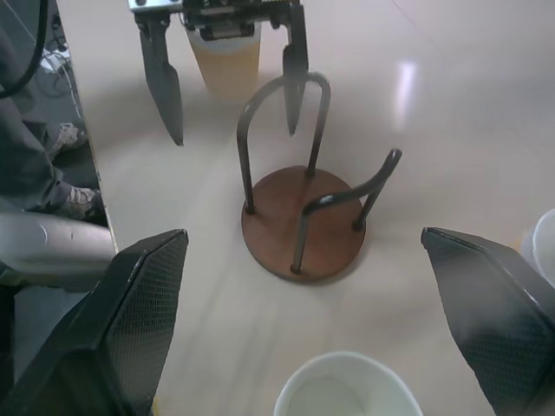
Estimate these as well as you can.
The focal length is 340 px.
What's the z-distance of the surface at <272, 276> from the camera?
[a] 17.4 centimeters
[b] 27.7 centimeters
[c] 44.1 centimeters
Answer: [b]
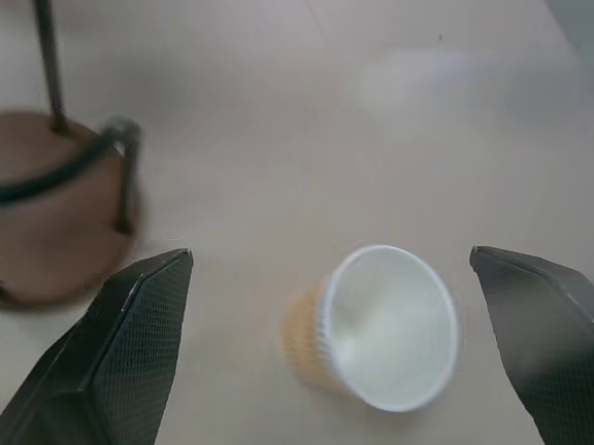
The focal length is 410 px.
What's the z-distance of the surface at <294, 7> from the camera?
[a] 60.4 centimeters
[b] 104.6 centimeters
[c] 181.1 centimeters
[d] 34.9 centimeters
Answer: [d]
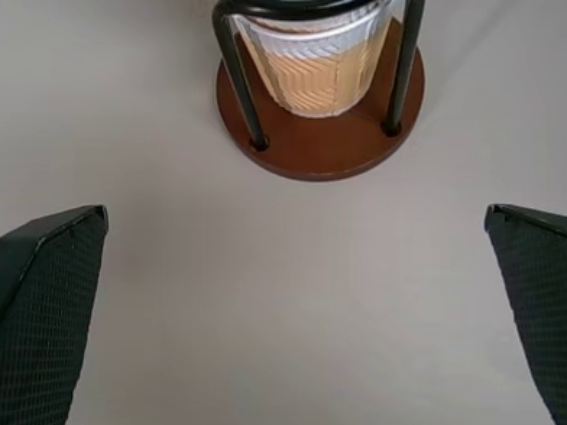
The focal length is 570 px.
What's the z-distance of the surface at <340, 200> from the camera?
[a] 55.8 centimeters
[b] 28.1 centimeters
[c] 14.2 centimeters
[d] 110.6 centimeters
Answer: [b]
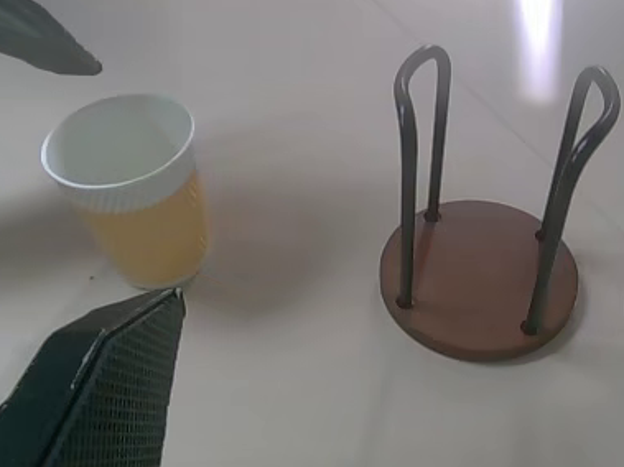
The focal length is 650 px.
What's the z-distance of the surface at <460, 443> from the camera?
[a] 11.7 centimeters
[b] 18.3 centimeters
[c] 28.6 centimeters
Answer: [c]
